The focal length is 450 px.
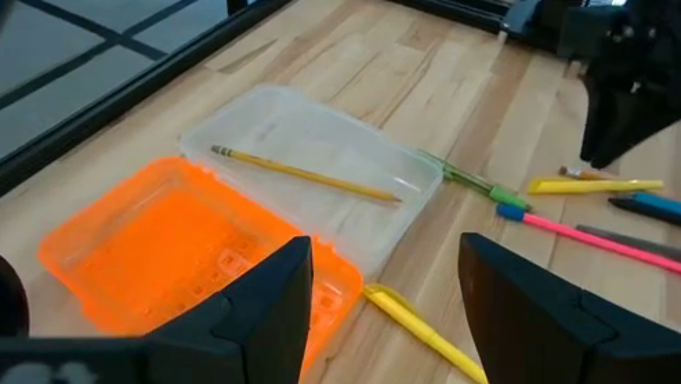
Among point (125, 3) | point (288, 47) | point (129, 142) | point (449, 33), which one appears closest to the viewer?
point (129, 142)

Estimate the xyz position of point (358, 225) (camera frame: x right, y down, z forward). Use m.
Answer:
(0.016, 0.030, 0.396)

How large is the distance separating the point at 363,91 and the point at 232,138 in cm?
16.9

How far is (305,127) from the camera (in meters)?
0.478

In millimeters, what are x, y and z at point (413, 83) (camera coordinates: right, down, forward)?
(91, -135, 551)

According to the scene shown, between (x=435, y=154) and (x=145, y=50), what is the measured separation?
2016mm

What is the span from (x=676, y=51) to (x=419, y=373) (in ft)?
0.980

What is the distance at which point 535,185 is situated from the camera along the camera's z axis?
1.448 feet

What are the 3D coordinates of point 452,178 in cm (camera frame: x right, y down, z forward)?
(11.2, -1.3, 44.4)

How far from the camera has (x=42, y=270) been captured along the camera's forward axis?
354 millimetres

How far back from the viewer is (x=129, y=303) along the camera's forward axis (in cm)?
33.5

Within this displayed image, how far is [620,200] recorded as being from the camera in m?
0.430

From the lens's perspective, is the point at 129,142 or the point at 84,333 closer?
the point at 84,333

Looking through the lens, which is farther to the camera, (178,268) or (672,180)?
(672,180)

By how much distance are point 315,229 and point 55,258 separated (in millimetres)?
198

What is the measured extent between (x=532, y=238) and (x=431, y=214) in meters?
0.092

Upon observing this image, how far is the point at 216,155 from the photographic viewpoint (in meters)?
0.442

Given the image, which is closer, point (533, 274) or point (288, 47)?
point (533, 274)

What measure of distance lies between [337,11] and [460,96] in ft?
0.814

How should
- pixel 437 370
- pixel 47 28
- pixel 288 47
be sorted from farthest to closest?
pixel 47 28 → pixel 288 47 → pixel 437 370

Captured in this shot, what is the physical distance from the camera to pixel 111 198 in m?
0.370

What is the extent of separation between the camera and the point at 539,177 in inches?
17.83

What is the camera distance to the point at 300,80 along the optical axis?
0.540 m
